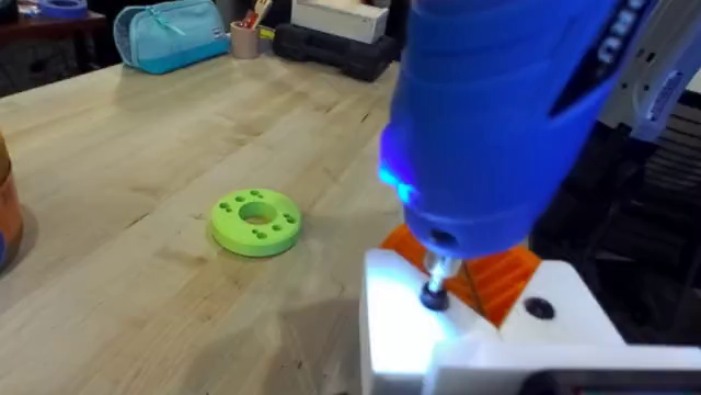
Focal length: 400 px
**Kindly provide the distance between the screwdriver @ (494, 121) and pixel (22, 196). Use cm. Leave out the unit.**
46.5

**whats closer to the camera pixel (81, 207) or the screwdriver @ (494, 121)**
screwdriver @ (494, 121)

**How far from the camera would you say pixel (358, 256) is? Use cm. Leave out the unit.**
40.8

**So how far is pixel (358, 256) from pixel (105, 117)? Use cm. Leave out the unit.**
40.3

**Let me know the depth of pixel (331, 146). Use cm. Leave out the unit.**
58.6

**Which has more distance from the camera: pixel (105, 117) or pixel (206, 102)?**
pixel (206, 102)

**Guess how far pixel (22, 196) is from the lens. Use cm. Leave out the unit.**
39.4

